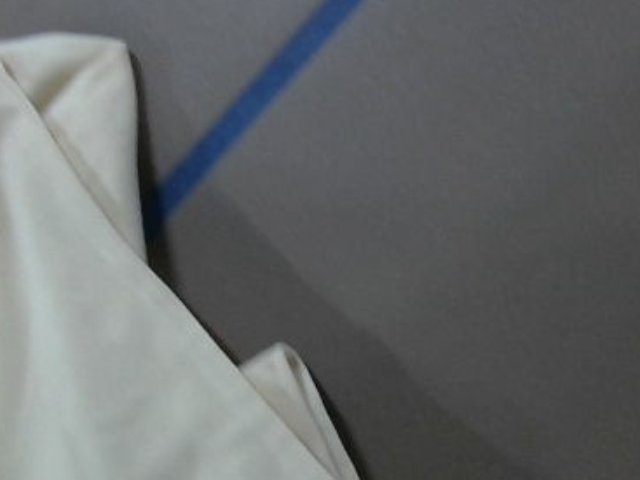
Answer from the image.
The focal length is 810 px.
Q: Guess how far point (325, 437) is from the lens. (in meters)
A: About 0.234 meters.
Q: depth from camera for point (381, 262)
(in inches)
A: About 9.3 inches.
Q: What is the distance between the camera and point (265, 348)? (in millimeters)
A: About 244 millimeters.
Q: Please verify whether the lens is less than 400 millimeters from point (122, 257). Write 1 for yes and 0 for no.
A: 1
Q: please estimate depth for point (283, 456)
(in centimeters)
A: About 23.2 centimeters.
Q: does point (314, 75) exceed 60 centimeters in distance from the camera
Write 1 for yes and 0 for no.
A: 0
